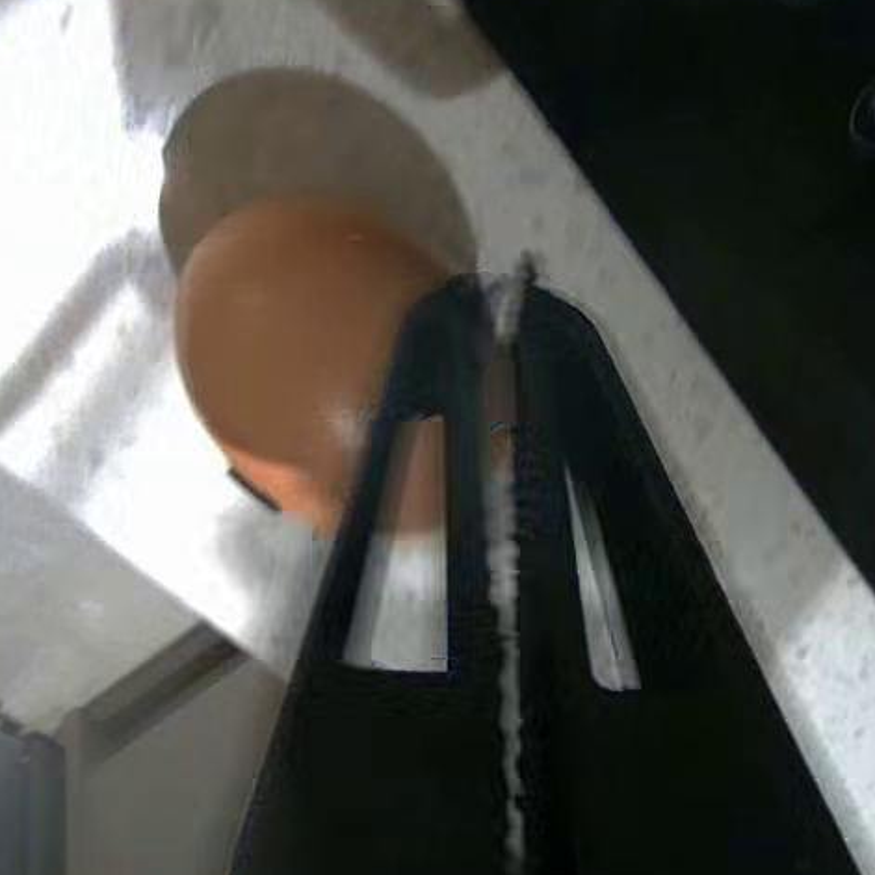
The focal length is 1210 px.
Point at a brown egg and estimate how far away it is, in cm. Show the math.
Position in the image: (309, 277)
Edges: (230, 462), (344, 202)
Size in the image = sqrt((344 - 230)^2 + (462 - 202)^2) = 284 px
Actual size ≈ 3.5 cm
Distance = focal length * actual size / size in the image = 1210 * 3.5 / 284 = 14.9 cm
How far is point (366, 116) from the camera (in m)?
0.176
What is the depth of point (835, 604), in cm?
26.2
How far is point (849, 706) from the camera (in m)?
0.284
